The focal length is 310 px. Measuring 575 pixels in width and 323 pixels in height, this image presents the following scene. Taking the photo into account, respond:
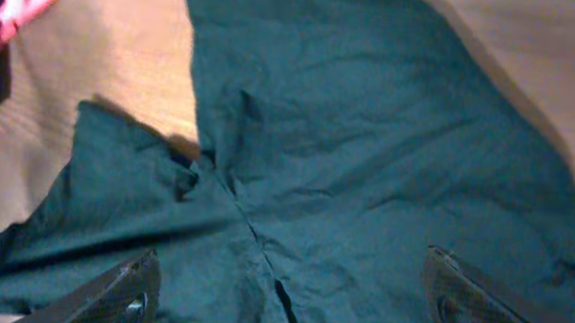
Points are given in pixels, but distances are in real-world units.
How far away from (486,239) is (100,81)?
1.467ft

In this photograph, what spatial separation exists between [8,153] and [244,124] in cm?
35.5

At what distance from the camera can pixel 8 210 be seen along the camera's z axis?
42.6 cm

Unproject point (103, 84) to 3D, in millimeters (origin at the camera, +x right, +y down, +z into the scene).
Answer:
(-225, -94, 375)

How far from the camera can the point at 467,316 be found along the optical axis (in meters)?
0.065

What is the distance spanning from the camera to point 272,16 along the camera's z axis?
0.314m

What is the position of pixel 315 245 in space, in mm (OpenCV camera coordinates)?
(27, 82, 303)

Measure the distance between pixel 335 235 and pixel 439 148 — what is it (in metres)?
0.124

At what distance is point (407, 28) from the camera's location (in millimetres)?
278

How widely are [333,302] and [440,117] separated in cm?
20.0

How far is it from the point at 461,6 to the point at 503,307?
283mm

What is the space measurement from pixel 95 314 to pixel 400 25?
0.992 feet

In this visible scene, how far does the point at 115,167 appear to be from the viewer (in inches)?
14.48

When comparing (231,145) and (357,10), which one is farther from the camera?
(231,145)

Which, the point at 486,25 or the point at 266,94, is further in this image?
the point at 266,94

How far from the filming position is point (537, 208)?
9.98 inches

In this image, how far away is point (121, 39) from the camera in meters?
0.366

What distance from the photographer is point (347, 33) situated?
0.957ft

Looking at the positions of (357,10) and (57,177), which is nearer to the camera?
(357,10)

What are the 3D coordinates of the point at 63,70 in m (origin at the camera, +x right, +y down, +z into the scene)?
(-0.287, -0.117, 0.393)

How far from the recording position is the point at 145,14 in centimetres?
35.6
